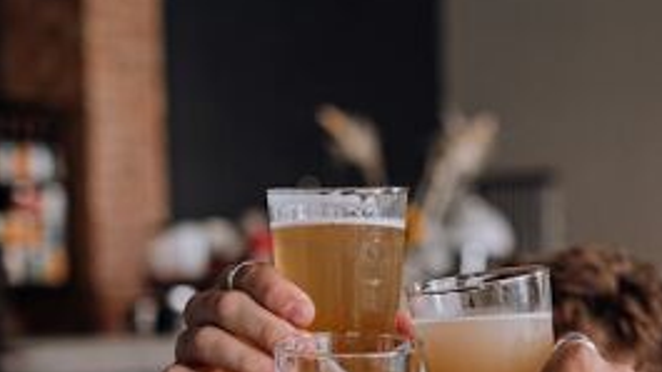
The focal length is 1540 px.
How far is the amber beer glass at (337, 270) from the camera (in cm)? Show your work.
Endpoints: (337, 187), (337, 334)
Physical size ~ 11.9 cm
Size in the image = 334 - 187 = 147 px
Distance = focal length * physical size / size in the image = 1540 * 11.9 / 147 = 124.7 cm
